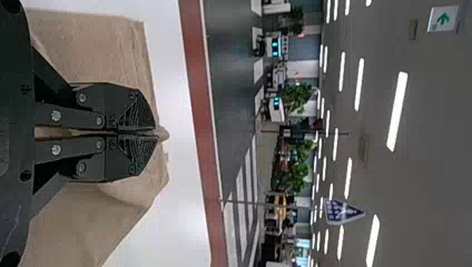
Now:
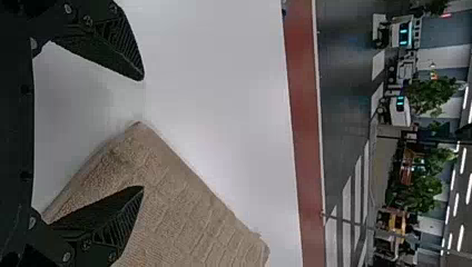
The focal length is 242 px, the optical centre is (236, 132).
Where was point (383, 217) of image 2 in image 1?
[270, 200]
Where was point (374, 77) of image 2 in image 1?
[256, 80]
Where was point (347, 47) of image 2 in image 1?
[233, 53]
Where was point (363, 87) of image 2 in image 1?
[248, 89]
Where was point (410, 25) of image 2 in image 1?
[279, 40]
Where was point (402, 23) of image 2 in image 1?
[273, 38]
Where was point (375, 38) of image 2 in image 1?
[255, 47]
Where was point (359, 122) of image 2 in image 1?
[246, 120]
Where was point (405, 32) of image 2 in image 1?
[276, 45]
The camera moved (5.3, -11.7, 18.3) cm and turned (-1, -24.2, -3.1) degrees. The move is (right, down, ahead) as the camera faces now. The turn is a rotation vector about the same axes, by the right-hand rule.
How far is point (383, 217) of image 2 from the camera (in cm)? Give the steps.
Same point in image 1: (270, 200)
Lens distortion: small
Corrected for the turn = (270, 200) rotated by (1, 24.2, 3.1) degrees = (383, 211)
Parallax in y = 211 - 217 = -6 px, too small to triangulate
Depth by eye: about 720.4 cm
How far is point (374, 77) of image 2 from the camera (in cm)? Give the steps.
Same point in image 1: (256, 80)
Lens distortion: small
Corrected for the turn = (256, 80) rotated by (1, 24.2, 3.1) degrees = (374, 72)
Parallax in y = 72 - 77 = -5 px, too small to triangulate
Depth by eye: about 573.9 cm
